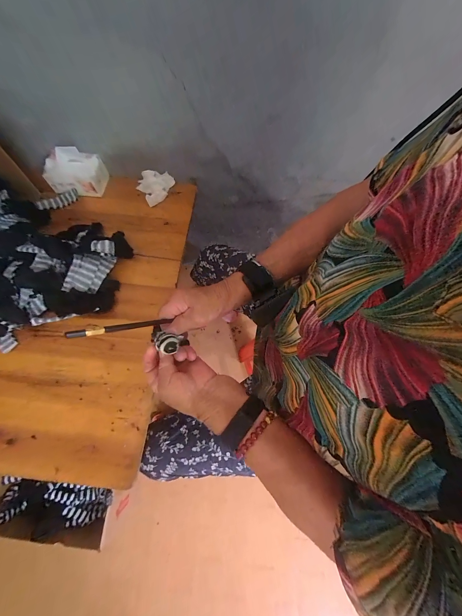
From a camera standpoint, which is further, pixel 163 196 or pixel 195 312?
pixel 163 196

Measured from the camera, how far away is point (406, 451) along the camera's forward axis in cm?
14.0

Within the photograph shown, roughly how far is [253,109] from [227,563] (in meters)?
1.247

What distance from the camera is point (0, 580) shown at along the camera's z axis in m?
0.645

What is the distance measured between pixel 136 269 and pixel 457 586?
2.057ft

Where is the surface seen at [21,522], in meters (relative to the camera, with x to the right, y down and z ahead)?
(-0.535, 0.547, 0.597)

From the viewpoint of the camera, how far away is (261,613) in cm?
69.4

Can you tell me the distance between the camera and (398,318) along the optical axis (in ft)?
0.538

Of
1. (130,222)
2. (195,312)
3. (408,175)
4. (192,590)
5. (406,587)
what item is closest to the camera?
(406,587)

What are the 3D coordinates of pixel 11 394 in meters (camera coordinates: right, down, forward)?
(-0.442, 0.174, 0.470)

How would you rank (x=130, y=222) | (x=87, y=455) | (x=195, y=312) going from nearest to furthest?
1. (x=195, y=312)
2. (x=87, y=455)
3. (x=130, y=222)

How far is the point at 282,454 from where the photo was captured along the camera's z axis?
0.822 ft

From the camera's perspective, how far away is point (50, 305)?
52.0 centimetres

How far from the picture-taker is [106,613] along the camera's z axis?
654 millimetres

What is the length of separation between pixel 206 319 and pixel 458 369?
25.4 cm

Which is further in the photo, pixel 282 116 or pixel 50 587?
pixel 50 587

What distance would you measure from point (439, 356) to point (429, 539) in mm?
109

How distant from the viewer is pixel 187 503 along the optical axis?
80.4 centimetres

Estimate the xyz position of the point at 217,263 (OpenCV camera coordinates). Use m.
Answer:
(-0.035, -0.112, 0.588)

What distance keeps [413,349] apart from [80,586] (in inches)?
42.48

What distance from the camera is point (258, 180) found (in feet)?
2.231

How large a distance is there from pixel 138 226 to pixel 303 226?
0.471 metres

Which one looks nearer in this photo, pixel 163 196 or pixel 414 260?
pixel 414 260
